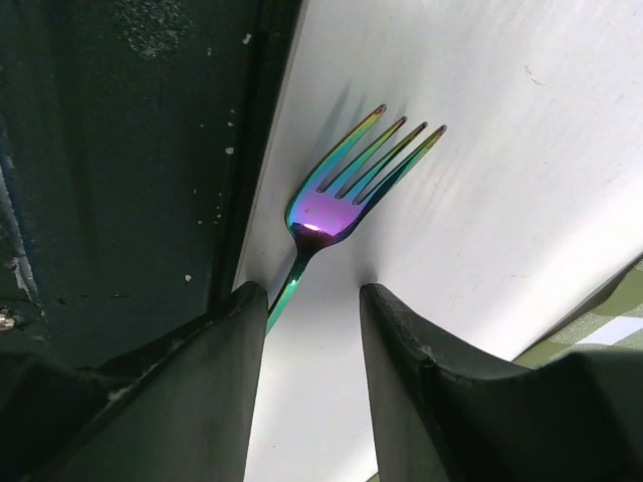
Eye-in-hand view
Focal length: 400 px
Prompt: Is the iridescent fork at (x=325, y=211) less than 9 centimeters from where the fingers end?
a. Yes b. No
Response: a. Yes

